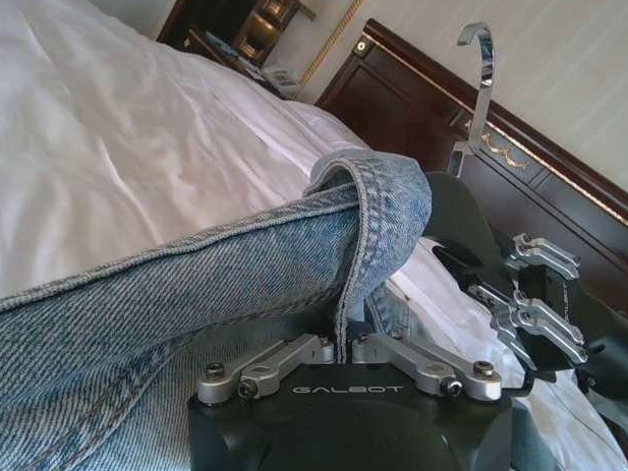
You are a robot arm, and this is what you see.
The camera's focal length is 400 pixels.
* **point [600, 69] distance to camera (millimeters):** 1642
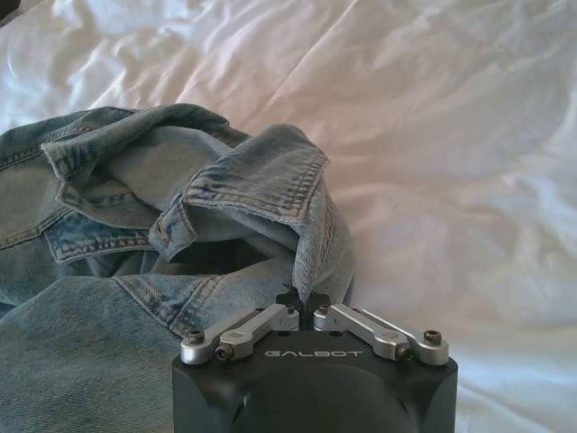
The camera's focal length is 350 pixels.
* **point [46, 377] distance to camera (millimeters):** 209
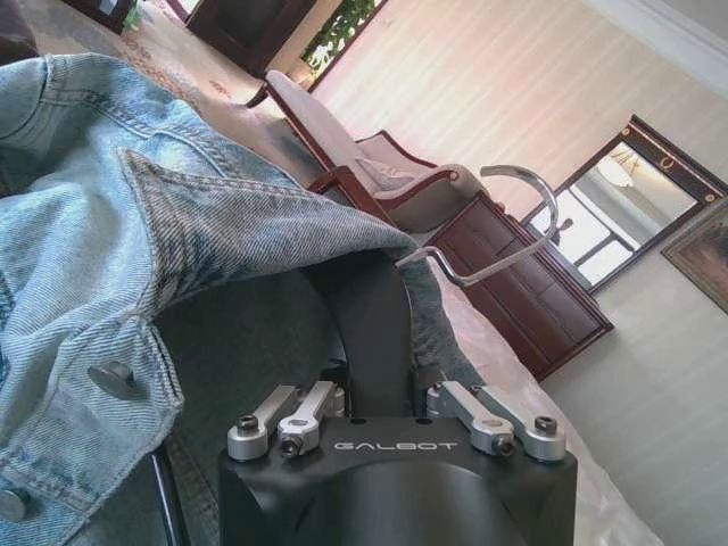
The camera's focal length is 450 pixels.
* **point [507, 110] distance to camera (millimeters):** 3405
